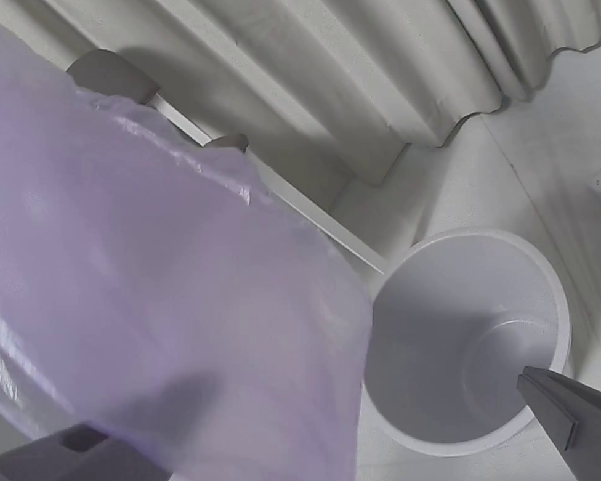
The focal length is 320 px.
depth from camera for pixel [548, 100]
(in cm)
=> 54.1 centimetres
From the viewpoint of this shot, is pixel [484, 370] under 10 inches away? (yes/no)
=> No
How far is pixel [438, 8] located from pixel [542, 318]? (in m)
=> 0.597 metres
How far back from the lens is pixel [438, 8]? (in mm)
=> 493 millimetres
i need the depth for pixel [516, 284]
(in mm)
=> 323 millimetres
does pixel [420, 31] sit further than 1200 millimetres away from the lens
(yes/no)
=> No
